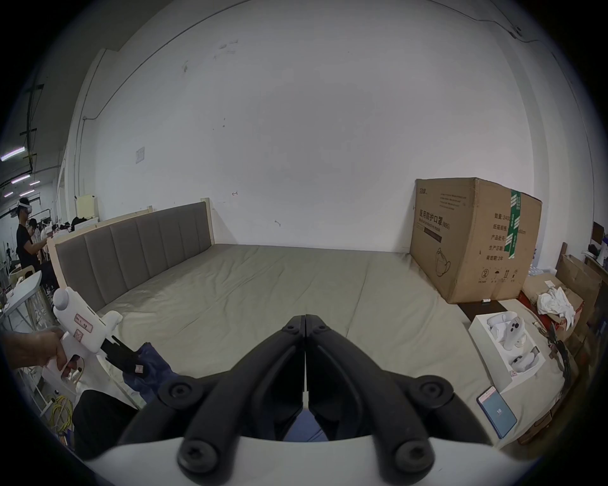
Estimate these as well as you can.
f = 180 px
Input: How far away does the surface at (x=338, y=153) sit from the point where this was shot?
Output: From the lens, the surface at (x=338, y=153) is about 102.9 cm away.
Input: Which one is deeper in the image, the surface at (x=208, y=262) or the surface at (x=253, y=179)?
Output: Of the surface at (x=253, y=179) and the surface at (x=208, y=262), the more remote from the camera is the surface at (x=253, y=179).
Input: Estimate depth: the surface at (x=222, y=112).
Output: The distance between the lens and the surface at (x=222, y=112) is 106.0 cm.
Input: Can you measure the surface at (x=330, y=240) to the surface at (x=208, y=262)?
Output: The actual distance between the surface at (x=330, y=240) and the surface at (x=208, y=262) is close to 80.7 cm.
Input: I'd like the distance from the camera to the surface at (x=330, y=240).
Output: The surface at (x=330, y=240) appears at a camera distance of 121.0 cm.
